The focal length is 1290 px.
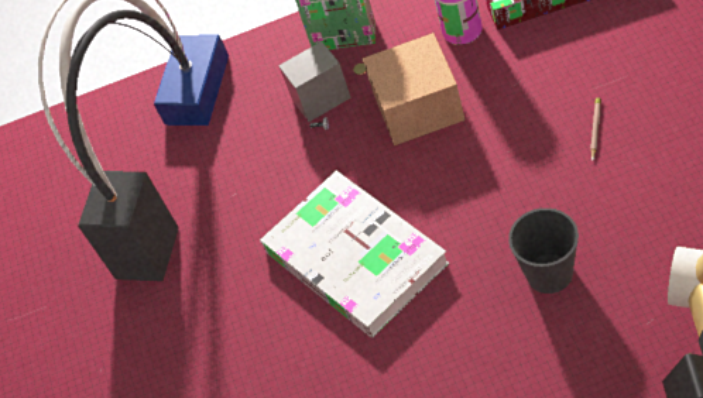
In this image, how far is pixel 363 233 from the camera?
4.952 ft

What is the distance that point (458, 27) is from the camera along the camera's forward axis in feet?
5.416

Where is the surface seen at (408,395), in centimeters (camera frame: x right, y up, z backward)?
(6.2, -21.6, -140.3)

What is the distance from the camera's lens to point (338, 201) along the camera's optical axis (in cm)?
154.5

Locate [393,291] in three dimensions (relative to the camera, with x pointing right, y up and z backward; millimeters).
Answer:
(47, -105, -1454)

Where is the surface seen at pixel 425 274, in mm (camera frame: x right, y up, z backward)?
(85, -86, -1470)

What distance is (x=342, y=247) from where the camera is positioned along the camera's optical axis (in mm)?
1504

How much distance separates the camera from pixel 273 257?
154.7cm

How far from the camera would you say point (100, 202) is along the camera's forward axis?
149.7 cm

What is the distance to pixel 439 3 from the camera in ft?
5.339

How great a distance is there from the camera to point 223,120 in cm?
169.4

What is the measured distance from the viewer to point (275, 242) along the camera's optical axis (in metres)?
1.530
